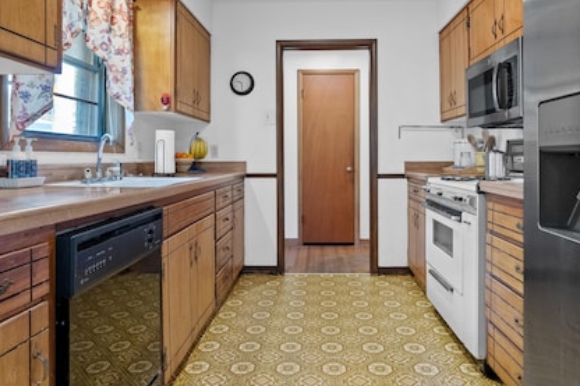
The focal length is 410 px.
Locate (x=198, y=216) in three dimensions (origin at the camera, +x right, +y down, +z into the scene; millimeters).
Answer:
(-513, 126, 2397)

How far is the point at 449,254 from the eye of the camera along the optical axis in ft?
7.93

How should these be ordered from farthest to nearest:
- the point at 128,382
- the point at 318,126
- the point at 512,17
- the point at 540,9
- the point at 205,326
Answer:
the point at 318,126
the point at 205,326
the point at 512,17
the point at 128,382
the point at 540,9

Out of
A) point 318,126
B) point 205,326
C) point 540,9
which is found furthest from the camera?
point 318,126

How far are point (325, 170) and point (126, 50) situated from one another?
2956mm

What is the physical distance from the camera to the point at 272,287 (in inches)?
136

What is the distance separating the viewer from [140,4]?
2.81m

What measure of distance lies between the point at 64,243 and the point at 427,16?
11.6 ft

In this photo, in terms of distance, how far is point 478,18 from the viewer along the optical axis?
2659 mm

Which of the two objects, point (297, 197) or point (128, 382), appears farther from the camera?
point (297, 197)

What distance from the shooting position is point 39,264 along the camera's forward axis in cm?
104

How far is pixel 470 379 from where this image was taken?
2.01 meters

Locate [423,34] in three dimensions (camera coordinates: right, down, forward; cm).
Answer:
(122, -146, 361)

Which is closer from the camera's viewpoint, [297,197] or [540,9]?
[540,9]

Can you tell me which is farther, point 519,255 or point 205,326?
point 205,326

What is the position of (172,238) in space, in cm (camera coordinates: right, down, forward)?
(-54, 20, 195)

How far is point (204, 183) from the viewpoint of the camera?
242 centimetres

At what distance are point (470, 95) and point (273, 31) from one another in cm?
190

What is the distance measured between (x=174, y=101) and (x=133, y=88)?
11.1 inches

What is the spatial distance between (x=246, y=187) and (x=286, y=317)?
1.40 meters

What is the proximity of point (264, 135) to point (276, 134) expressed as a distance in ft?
0.39

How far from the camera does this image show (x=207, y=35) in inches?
143

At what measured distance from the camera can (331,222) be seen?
16.9ft
